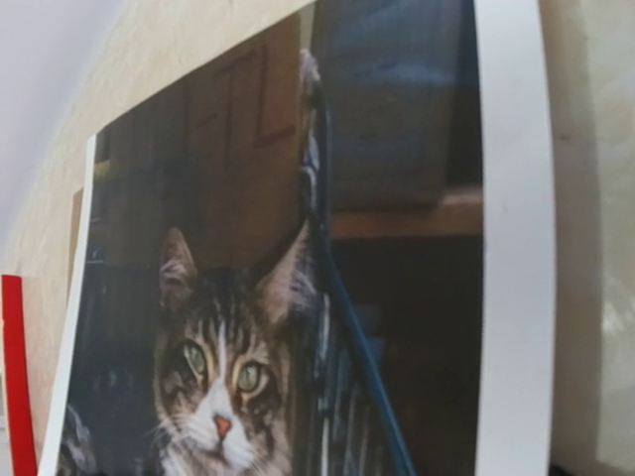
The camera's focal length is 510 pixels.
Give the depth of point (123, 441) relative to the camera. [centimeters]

23.0 centimeters.

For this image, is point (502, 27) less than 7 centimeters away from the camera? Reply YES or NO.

NO

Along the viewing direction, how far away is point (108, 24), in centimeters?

It's roughly 35.7 centimeters from the lens.

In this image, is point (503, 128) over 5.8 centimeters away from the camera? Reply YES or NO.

YES

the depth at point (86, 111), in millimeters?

Depth: 357 millimeters.

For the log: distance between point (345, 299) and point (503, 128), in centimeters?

My estimate is 6.0 centimeters.

